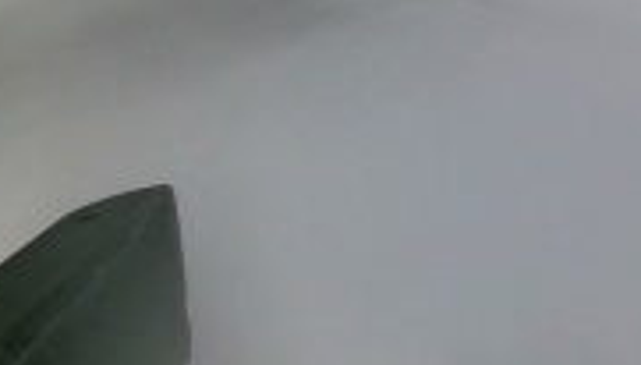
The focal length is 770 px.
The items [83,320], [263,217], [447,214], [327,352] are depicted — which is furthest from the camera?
[263,217]

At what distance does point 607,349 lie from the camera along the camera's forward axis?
0.19 m

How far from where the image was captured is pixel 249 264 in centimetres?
25.4

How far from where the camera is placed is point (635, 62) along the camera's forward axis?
0.30 m

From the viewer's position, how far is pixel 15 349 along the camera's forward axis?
0.07m

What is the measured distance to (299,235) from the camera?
10.25 inches

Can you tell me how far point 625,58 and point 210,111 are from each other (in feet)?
0.59

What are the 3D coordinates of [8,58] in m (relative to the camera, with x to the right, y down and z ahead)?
(-0.162, -0.067, 0.447)

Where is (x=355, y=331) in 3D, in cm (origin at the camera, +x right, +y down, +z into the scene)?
(1.1, 4.1, 21.7)

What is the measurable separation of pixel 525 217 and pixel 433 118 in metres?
0.08

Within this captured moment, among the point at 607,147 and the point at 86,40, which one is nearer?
the point at 607,147

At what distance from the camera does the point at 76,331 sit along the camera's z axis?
0.241 ft

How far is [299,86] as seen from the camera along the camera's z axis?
0.35 m

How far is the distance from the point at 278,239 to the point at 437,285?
0.06 metres

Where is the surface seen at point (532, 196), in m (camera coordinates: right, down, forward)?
(0.070, 0.005, 0.246)

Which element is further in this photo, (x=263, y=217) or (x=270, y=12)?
(x=270, y=12)

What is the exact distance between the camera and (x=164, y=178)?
0.31 m

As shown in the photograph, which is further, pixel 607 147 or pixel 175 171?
pixel 175 171

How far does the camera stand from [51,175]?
0.33 metres

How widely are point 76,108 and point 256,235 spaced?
0.15 m

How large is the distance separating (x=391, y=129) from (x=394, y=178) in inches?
1.33

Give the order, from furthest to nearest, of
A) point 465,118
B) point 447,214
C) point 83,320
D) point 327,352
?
point 465,118 > point 447,214 > point 327,352 > point 83,320

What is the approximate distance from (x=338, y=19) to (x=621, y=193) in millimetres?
208
